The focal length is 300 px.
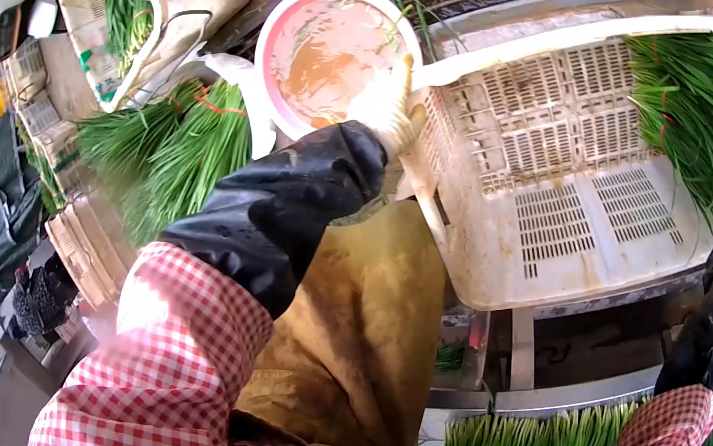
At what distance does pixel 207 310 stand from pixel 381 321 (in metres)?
0.273

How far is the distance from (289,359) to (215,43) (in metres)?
0.931

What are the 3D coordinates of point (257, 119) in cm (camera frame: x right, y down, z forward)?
(-24.8, -25.8, 69.1)

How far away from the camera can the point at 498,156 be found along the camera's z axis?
2.291 feet

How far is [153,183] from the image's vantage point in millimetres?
777

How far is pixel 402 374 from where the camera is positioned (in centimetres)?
36.3

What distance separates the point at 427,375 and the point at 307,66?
66.7cm

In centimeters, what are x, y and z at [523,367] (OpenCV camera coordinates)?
(34.5, 30.3, 49.6)

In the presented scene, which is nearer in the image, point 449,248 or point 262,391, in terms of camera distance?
point 262,391

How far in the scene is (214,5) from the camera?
50.6 centimetres

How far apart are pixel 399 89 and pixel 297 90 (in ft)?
1.414

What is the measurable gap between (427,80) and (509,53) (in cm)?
10.8

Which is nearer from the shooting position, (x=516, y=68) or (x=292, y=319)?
(x=292, y=319)

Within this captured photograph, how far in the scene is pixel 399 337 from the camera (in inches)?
15.14

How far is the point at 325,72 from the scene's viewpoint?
2.040 ft

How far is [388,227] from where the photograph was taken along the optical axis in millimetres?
486

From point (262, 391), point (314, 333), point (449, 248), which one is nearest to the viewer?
point (262, 391)

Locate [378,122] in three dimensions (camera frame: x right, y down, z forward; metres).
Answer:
(0.025, -0.113, 0.325)

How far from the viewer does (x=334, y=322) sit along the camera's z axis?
0.397m

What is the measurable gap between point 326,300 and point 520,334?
1.478 ft

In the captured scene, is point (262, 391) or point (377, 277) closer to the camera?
point (262, 391)

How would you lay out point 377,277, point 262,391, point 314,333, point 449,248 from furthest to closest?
point 449,248, point 377,277, point 314,333, point 262,391

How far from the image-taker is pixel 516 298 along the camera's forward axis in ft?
1.727
